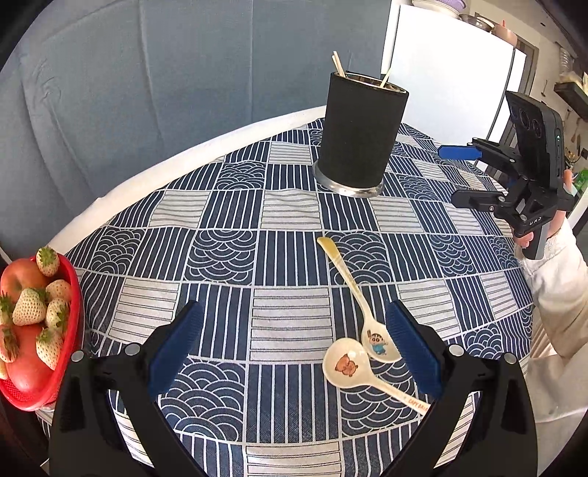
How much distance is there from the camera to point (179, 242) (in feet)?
0.780

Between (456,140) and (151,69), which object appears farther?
(456,140)

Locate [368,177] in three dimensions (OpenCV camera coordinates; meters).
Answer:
(0.105, -0.086, 0.297)

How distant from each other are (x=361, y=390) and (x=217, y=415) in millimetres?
120

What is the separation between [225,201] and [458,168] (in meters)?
0.540

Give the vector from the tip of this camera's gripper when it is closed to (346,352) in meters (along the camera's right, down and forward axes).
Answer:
(0.045, 0.061, 0.039)

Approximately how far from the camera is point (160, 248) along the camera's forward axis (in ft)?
0.763

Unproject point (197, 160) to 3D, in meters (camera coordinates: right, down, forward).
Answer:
(-0.168, -0.138, 0.355)

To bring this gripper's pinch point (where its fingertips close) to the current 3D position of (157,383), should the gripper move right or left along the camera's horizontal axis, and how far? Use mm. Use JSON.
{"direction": "left", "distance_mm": 48}

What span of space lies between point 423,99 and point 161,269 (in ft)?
3.199

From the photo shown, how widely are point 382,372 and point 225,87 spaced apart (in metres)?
0.480

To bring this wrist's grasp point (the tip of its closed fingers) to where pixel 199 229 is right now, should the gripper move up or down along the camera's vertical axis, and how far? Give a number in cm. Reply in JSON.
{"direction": "up", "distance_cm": 4.6}

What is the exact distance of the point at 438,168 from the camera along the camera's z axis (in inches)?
16.43

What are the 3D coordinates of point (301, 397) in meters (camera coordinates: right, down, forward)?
(0.006, 0.128, 0.149)

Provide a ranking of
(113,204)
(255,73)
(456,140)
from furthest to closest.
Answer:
(456,140)
(255,73)
(113,204)

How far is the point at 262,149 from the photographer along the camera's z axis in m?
0.379

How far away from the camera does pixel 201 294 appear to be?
7.89 inches

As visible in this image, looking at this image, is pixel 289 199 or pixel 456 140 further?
pixel 456 140

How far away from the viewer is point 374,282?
225 millimetres

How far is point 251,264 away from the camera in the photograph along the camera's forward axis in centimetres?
23.1

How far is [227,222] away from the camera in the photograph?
26.6 cm

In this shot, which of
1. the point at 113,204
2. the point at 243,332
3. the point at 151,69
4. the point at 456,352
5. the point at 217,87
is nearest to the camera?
the point at 456,352

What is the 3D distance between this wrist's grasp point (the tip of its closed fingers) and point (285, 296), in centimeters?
8.2

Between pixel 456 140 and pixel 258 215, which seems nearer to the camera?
pixel 258 215

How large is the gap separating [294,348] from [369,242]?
0.494 ft

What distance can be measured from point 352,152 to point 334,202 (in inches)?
2.87

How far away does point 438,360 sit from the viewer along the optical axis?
0.061 m
